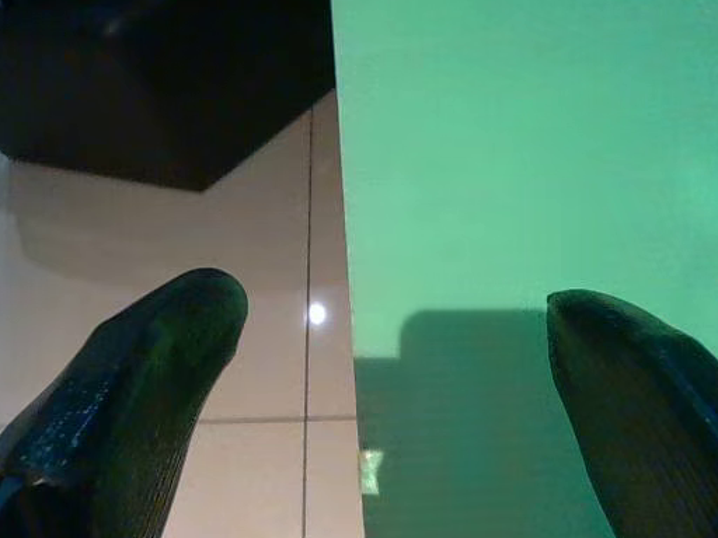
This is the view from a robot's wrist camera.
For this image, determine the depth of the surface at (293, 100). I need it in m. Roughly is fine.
It's about 0.84 m away.
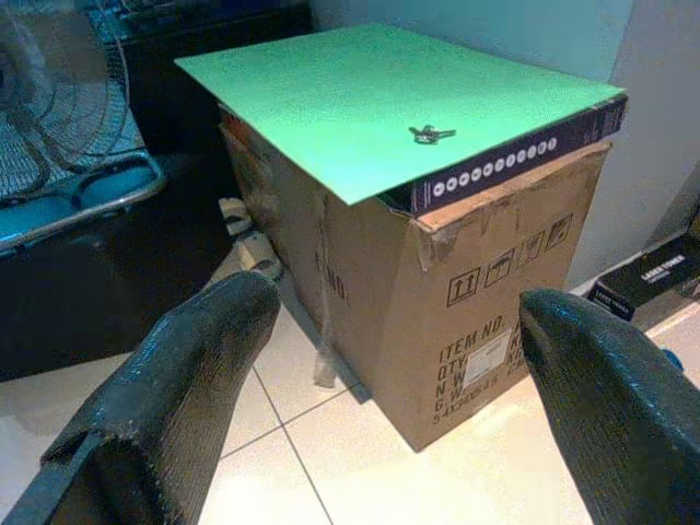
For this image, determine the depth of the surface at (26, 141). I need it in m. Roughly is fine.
It's about 0.84 m away.
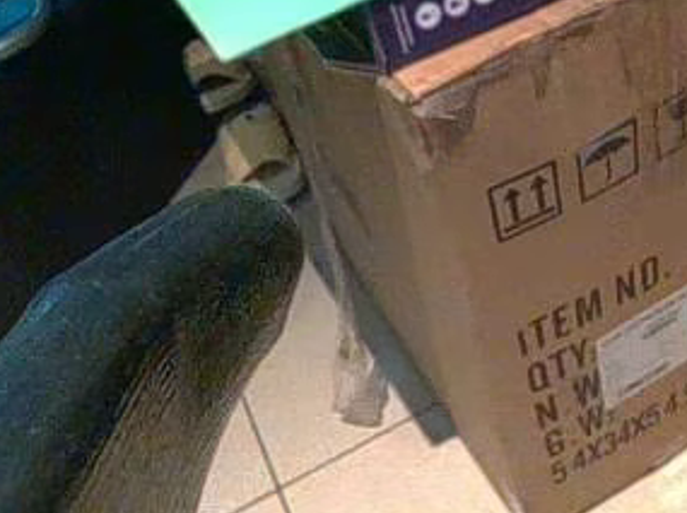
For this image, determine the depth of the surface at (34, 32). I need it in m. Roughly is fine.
It's about 1.06 m away.
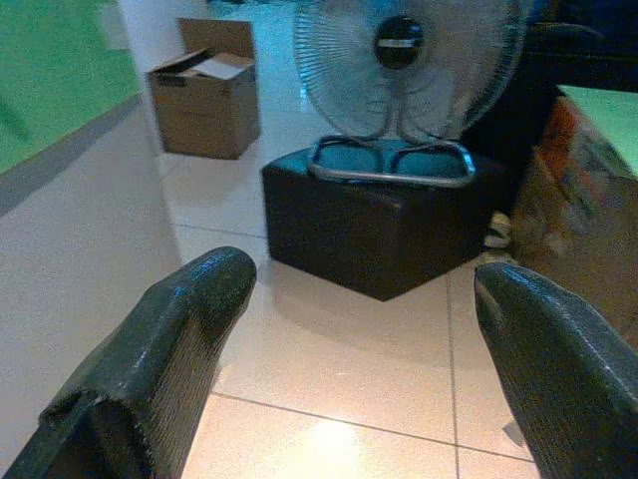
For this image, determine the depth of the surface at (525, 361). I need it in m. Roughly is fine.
It's about 0.08 m away.
